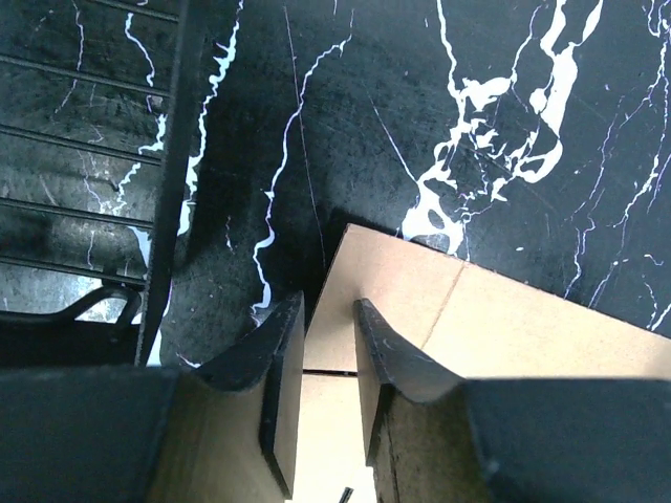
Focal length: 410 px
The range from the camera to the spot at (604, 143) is 167 mm.
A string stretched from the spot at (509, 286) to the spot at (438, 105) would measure 83 mm.
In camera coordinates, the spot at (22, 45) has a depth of 113 mm.
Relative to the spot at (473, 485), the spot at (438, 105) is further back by 112 mm.
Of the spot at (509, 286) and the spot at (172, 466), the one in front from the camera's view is the spot at (172, 466).
